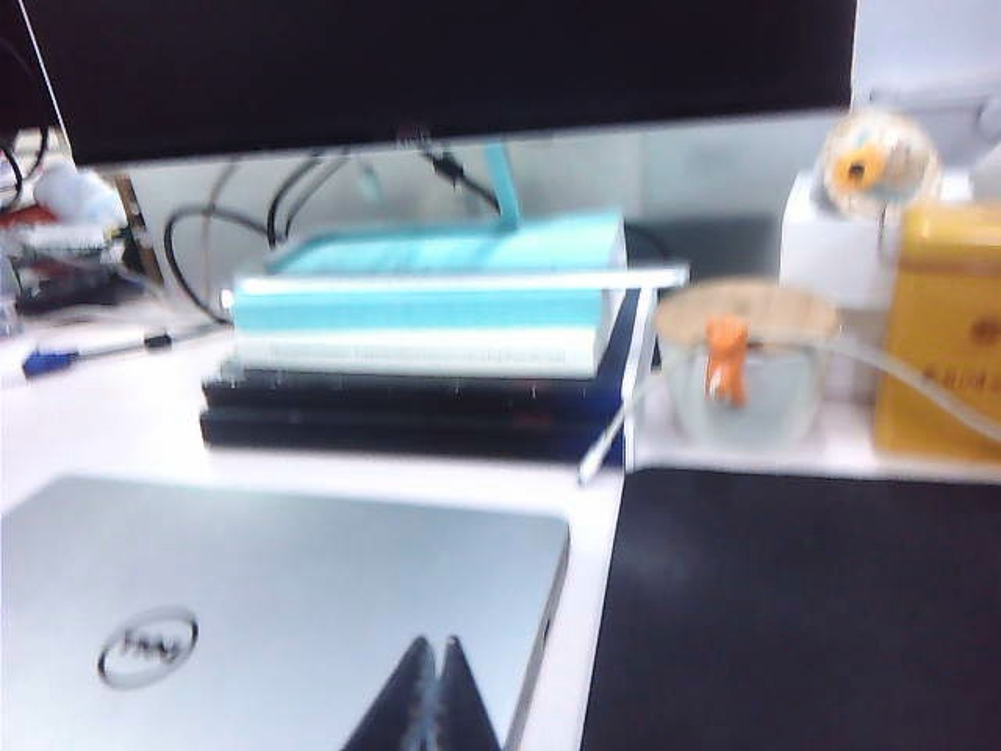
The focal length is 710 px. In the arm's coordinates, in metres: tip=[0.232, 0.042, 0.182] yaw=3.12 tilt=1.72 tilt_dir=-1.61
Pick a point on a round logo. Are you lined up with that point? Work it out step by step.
Round logo: at (150, 645)
Going straight down, the gripper lands: below the image
Offset right in the image ~ -0.162 m
Offset up in the image ~ 0.162 m
Image right, in the arm's axes = (cos(yaw), sin(yaw)) = (cos(3.12), sin(3.12)) = (-1.000, 0.022)
Image up, in the arm's axes = (-sin(yaw), cos(yaw)) = (-0.022, -1.000)
Move = offset right * image right + offset up * image up = -0.162 * (-1.000, 0.022) + 0.162 * (-0.022, -1.000) = (0.158, -0.166) m
Target = tip + move = (0.232, 0.042) + (0.158, -0.166) = (0.390, -0.124) m
Length of the move = sqrt(0.158**2 + (-0.166)**2) = 0.229 m
Lined up (within 0.02 m)? 0.229 >= 0.02, so no
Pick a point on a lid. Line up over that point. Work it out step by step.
Lid: at (773, 309)
Going straight down, the gripper lands: below the image
Offset right in the image ~ 0.152 m
Offset up in the image ~ 0.327 m
Image right, in the arm's axes = (cos(yaw), sin(yaw)) = (cos(3.12), sin(3.12)) = (-1.000, 0.022)
Image up, in the arm's axes = (-sin(yaw), cos(yaw)) = (-0.022, -1.000)
Move = offset right * image right + offset up * image up = 0.152 * (-1.000, 0.022) + 0.327 * (-0.022, -1.000) = (-0.159, -0.324) m
Target = tip + move = (0.232, 0.042) + (-0.159, -0.324) = (0.073, -0.282) m
Length of the move = sqrt((-0.159)**2 + (-0.324)**2) = 0.361 m
Lined up before moving (within 0.02 m)? 0.361 >= 0.02, so no
